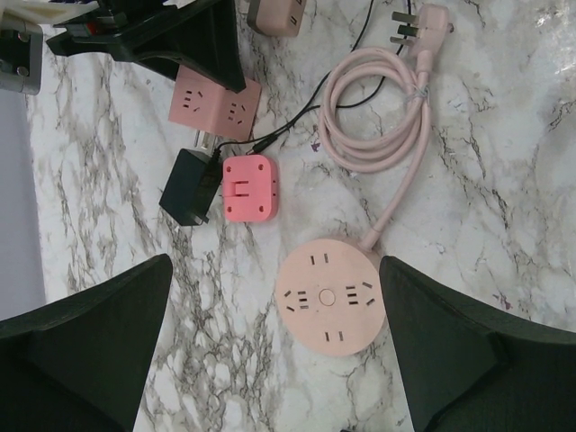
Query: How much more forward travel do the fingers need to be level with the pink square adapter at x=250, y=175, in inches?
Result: 7 in
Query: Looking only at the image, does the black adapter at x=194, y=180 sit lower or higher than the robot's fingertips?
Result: higher
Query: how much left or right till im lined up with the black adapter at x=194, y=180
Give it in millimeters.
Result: left 91 mm
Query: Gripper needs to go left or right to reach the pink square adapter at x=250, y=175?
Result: left
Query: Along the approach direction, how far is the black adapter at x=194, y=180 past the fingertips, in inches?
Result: 7 in
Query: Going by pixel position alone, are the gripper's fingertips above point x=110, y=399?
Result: yes
